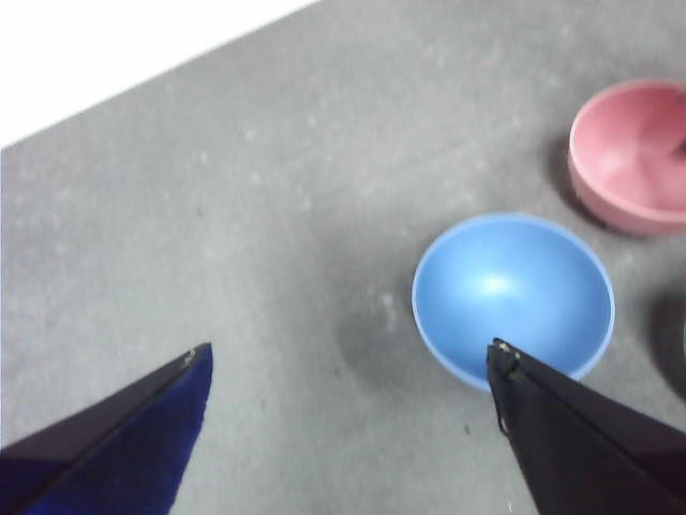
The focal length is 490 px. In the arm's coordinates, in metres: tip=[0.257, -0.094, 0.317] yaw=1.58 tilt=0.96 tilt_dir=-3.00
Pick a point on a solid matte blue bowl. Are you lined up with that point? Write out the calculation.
Solid matte blue bowl: at (512, 296)
Going straight down, the gripper lands at: (430, 508)
Error right in the picture ≈ 0.093 m
Error up in the picture ≈ 0.168 m
Picture right, in the arm's axes = (cos(yaw), sin(yaw)) = (cos(1.58), sin(1.58)) = (-0.009, 1.000)
Picture up, in the arm's axes = (-sin(yaw), cos(yaw)) = (-1.000, -0.009)
Move = error right × picture right + error up × picture up = 0.093 × (-0.009, 1.000) + 0.168 × (-1.000, -0.009) = (-0.169, 0.091) m
Goal = tip + move = (0.257, -0.094) + (-0.169, 0.091) = (0.088, -0.003) m
Length of the move = √((-0.169)² + 0.091²) = 0.192 m
Lined up (within 0.02 m)? 0.192 ≥ 0.02, so no
